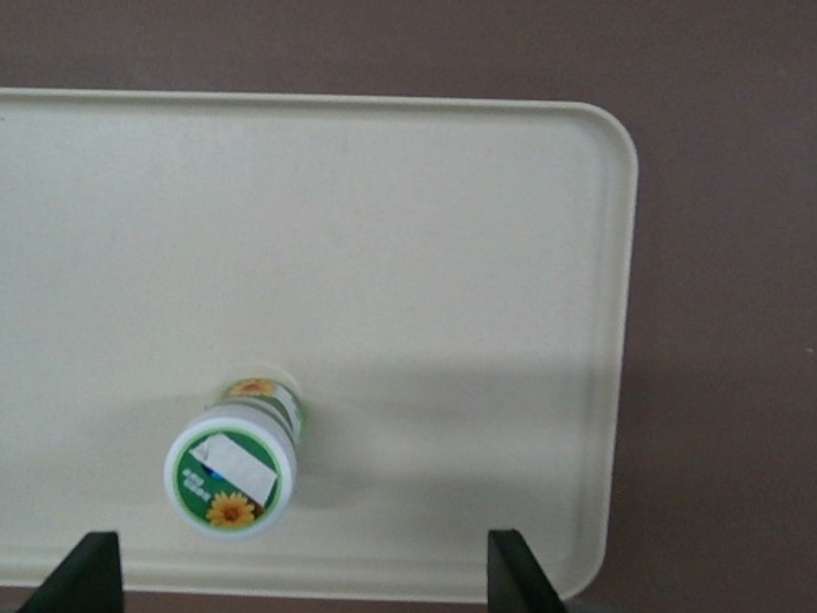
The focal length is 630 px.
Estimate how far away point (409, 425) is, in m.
0.344
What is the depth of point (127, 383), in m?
0.342
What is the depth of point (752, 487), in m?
0.348
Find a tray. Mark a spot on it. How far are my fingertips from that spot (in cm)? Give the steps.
Where the fingertips would meet: pixel (307, 535), depth ≈ 15.5 cm
Tray: pixel (386, 255), depth ≈ 33.2 cm
Forward = object depth - fingertip depth = 33.2 - 15.5 = 17.7 cm
Right of the fingertips ≈ 3.1 cm
Down from the fingertips ≈ -8.8 cm
Straight-line distance = sqrt(forward^2 + right^2 + down^2) = sqrt(17.7^2 + 3.1^2 + (-8.8)^2) = 20.0 cm
